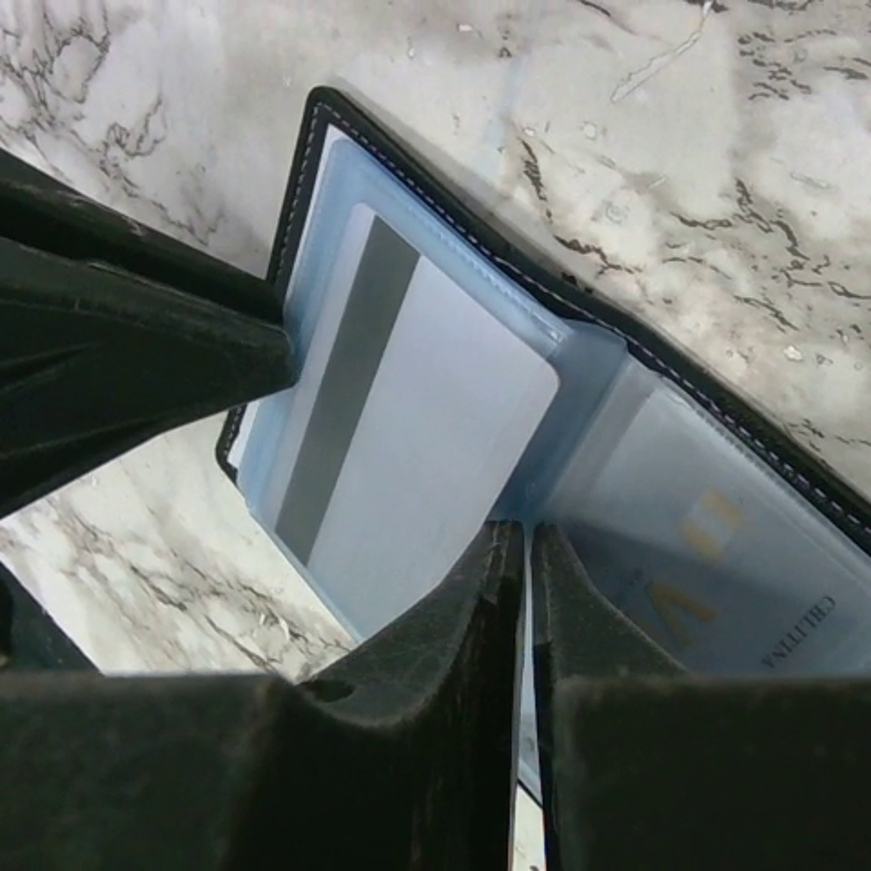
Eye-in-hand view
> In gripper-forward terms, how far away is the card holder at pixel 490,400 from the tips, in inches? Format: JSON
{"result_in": 0.6}
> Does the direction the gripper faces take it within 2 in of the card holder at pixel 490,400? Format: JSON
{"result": true}
